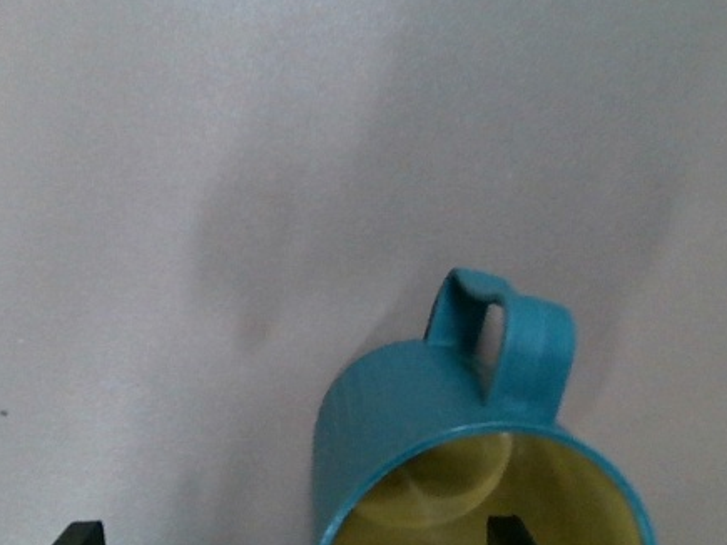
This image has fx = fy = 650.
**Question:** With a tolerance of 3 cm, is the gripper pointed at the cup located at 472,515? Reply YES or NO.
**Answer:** NO

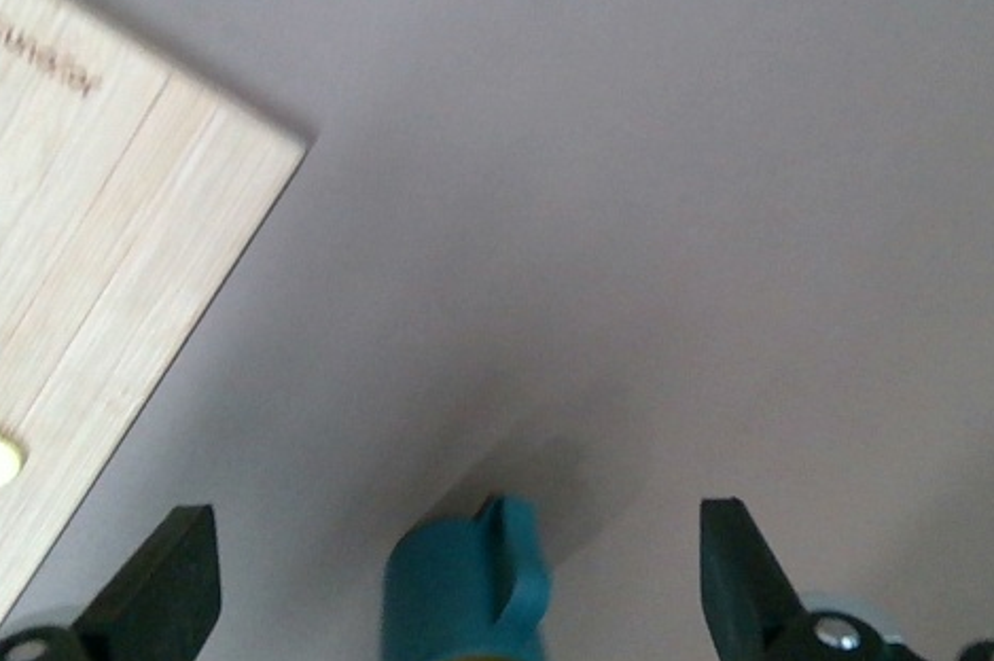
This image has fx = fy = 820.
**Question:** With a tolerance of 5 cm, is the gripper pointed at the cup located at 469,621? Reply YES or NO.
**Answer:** NO

